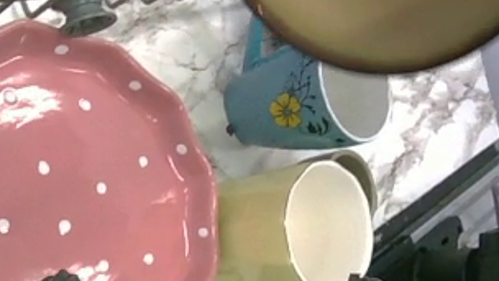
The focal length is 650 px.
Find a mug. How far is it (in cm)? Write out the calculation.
Position in the image: (296, 235)
Edge pixels: (221, 255), (370, 259)
Size in pixels = √((370 − 221)² + (259 − 255)²) = 149 px
Real size ≈ 9.4 cm
Depth = focal length × real size / size in pixels = 650 × 9.4 / 149 = 41.0 cm
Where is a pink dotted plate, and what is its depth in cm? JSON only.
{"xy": [30, 153], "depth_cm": 32.3}
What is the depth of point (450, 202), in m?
0.716
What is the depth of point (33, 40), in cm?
31.9
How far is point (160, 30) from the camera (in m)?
0.451
